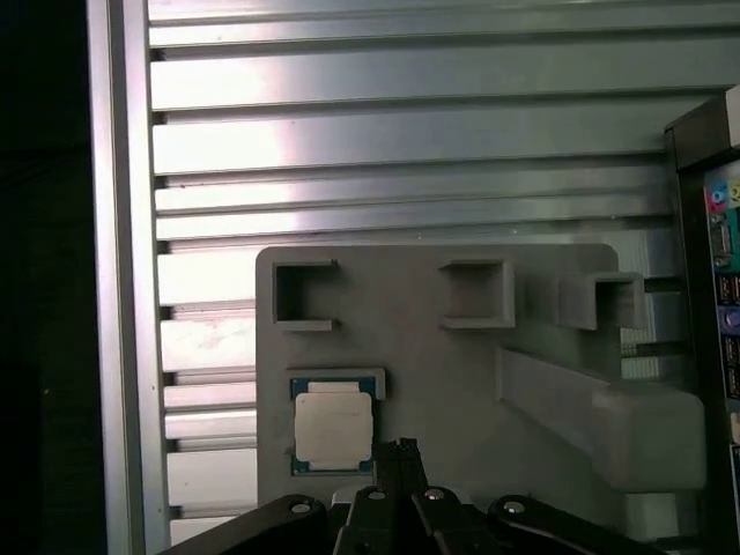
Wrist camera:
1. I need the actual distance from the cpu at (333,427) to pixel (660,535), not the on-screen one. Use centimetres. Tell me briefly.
The distance of the cpu at (333,427) from pixel (660,535) is about 21.3 cm.
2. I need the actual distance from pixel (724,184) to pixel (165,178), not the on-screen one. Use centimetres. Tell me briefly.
The distance of pixel (724,184) from pixel (165,178) is about 32.4 cm.
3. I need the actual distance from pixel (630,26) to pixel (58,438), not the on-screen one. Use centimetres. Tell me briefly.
The distance of pixel (630,26) from pixel (58,438) is about 131.1 cm.
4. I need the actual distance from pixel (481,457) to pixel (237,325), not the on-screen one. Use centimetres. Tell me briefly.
The distance of pixel (481,457) from pixel (237,325) is about 16.5 cm.
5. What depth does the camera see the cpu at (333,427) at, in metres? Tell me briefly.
The cpu at (333,427) is at a depth of 0.254 m.
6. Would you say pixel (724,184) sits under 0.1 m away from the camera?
no
